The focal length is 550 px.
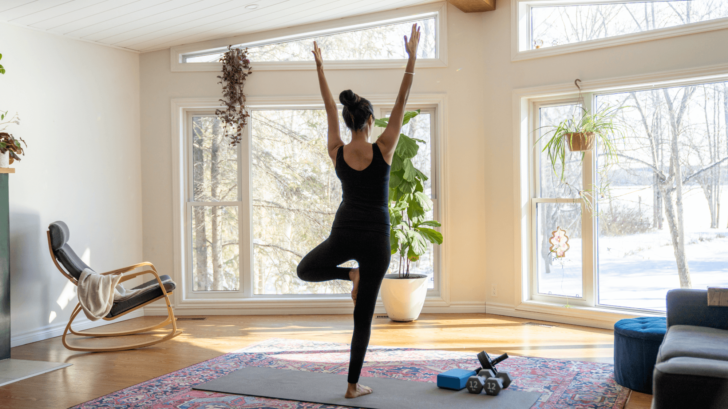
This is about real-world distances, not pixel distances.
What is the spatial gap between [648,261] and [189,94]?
4.32m

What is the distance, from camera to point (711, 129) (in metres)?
4.14

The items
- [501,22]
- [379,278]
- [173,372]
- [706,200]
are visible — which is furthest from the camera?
[501,22]

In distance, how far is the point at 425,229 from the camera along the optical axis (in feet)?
16.0

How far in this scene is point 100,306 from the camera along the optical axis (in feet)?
12.6

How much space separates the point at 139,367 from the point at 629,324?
2.92 metres

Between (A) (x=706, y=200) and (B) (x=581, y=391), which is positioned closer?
(B) (x=581, y=391)

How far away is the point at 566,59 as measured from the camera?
185 inches

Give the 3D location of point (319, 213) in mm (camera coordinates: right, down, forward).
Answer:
(-426, 91, 5305)

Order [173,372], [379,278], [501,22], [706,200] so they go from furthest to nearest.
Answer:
1. [501,22]
2. [706,200]
3. [173,372]
4. [379,278]

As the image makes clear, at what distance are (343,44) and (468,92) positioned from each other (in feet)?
4.18

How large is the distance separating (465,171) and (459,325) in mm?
1462

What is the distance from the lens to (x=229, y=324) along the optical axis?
477 centimetres

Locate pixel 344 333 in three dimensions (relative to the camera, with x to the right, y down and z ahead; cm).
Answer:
(-15, 103, 436)

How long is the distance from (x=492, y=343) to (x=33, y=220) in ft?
12.0

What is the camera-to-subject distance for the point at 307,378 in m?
3.15

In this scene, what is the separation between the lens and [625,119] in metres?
4.52

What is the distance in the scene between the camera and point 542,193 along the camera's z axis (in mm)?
4969

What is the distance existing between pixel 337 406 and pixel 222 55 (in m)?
3.82

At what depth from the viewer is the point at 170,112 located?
5.27 m

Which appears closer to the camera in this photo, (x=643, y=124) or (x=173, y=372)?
(x=173, y=372)

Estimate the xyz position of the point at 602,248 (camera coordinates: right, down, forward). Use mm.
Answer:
(2011, 375, 4645)
